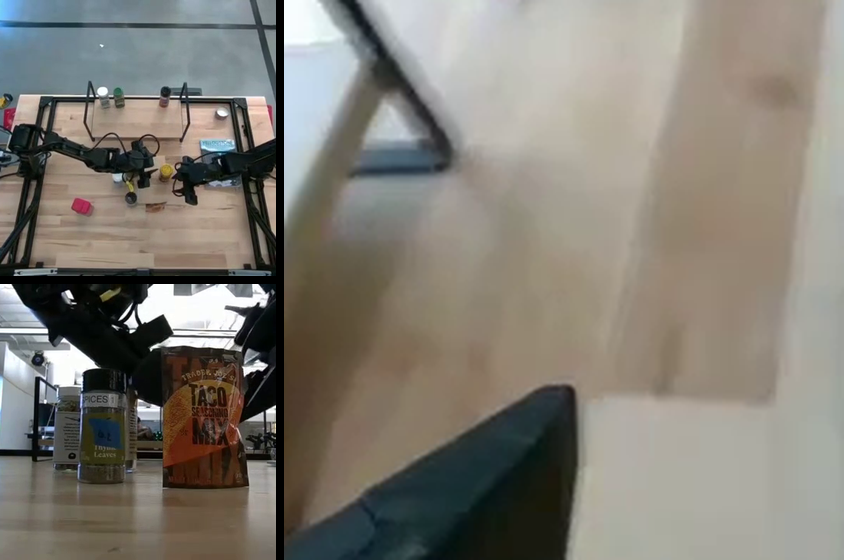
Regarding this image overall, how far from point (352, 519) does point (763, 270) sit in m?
0.171

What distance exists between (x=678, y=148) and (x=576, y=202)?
0.033m

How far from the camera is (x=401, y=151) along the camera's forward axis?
0.300 meters

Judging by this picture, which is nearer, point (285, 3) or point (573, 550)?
point (573, 550)

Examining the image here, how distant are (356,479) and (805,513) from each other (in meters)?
0.113

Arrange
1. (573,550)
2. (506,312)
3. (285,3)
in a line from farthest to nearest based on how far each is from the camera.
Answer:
(285,3), (506,312), (573,550)

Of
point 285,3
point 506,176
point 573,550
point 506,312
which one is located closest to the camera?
point 573,550

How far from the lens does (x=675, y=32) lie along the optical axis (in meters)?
0.291

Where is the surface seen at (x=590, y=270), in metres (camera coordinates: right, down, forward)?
(0.008, -0.003, 0.250)

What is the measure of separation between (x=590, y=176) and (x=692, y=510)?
0.350 feet

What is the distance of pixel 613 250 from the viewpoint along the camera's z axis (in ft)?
0.825

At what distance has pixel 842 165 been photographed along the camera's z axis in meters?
0.240

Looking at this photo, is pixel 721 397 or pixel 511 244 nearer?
pixel 721 397

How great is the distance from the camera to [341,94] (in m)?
0.252

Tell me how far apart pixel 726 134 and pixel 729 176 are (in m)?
0.016

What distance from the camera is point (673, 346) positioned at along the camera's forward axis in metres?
0.228

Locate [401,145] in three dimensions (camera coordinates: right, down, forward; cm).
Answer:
(-5.0, -4.3, 30.2)

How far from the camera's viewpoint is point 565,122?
0.934ft

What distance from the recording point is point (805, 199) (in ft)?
0.780

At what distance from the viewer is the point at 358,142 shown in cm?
25.1

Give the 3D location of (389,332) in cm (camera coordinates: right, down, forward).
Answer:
(-4.7, 1.4, 26.3)

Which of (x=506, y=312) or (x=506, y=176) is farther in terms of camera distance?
(x=506, y=176)

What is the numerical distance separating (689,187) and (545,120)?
0.058 m
